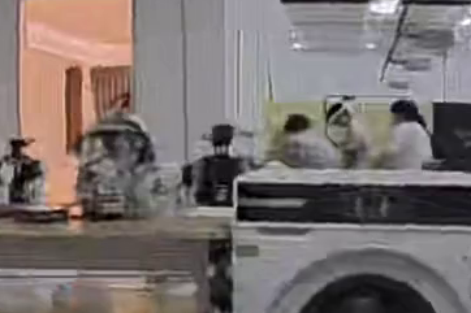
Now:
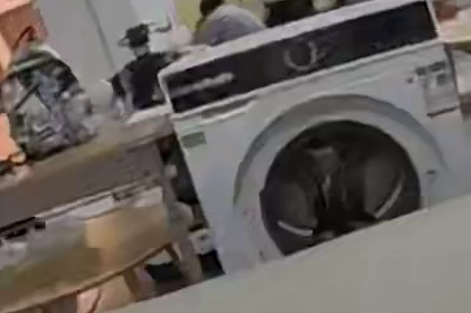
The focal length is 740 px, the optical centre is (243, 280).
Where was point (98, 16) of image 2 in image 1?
[188, 101]
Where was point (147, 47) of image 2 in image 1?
[227, 148]
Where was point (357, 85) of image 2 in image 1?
[413, 248]
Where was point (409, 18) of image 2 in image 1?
out of view
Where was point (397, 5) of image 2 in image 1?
out of view
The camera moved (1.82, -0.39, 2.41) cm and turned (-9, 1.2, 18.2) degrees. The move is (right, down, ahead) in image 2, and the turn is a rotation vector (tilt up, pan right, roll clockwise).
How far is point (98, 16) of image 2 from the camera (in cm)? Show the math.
Match in image 1: (188, 101)
Lens distortion: too large to triangulate
Depth ≈ 620.9 cm
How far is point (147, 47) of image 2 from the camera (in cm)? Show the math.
Match in image 1: (227, 148)
Lens distortion: too large to triangulate
Depth ≈ 292.2 cm
